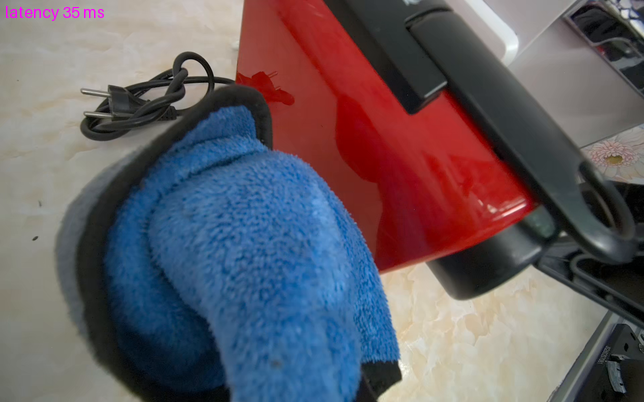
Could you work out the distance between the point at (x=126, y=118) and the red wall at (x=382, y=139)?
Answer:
Approximately 24.0cm
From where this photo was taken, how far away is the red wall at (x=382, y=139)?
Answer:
Approximately 9.3cm
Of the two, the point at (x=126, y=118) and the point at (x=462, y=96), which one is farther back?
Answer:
The point at (x=126, y=118)
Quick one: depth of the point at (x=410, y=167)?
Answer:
Approximately 8.8cm
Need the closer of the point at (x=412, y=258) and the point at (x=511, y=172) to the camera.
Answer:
The point at (x=511, y=172)
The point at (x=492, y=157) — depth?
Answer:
Approximately 7.9cm
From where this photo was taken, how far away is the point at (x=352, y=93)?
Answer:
Approximately 9.7cm
